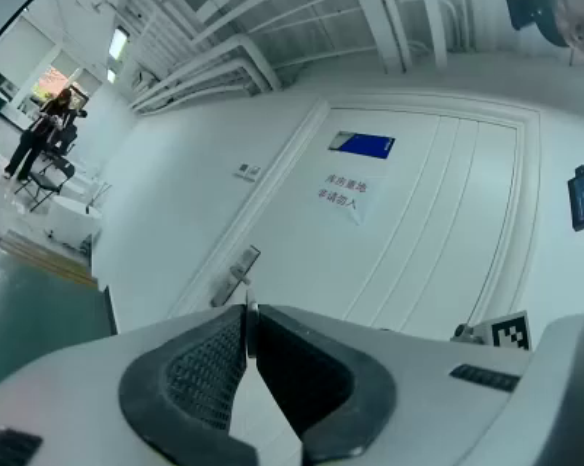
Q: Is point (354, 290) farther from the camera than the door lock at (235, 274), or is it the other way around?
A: The door lock at (235, 274) is the more distant one.
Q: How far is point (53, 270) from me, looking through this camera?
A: Roughly 125.0 centimetres from the viewpoint.
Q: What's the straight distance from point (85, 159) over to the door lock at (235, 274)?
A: Approximately 533.0 centimetres.
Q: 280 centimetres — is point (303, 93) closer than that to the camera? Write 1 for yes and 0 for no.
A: 1
